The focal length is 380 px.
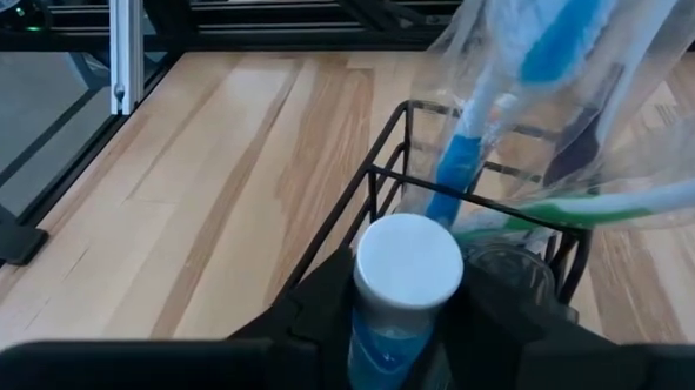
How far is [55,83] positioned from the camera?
216.9cm

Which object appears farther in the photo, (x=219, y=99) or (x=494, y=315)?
(x=219, y=99)

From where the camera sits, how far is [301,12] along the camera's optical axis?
412 millimetres

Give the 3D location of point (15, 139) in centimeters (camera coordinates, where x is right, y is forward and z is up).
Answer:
(-161.0, 188.5, 27.1)

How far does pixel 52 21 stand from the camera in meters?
0.468

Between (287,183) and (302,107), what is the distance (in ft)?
0.286

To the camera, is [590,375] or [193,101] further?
[193,101]

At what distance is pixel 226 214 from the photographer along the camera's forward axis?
262 mm

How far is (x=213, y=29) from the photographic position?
41.4 centimetres

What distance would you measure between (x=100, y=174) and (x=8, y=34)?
30.3cm

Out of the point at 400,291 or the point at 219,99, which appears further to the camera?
the point at 219,99

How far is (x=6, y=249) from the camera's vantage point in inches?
10.12

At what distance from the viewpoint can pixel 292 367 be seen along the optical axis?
0.044 meters

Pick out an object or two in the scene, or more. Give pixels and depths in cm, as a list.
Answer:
- white cap (407,266): 7.9 cm

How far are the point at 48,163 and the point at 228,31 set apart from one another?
1778 millimetres

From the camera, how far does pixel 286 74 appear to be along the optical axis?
365mm

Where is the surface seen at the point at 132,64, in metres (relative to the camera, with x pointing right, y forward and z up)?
(-0.199, 0.358, 0.121)

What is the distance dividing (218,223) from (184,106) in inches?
5.97
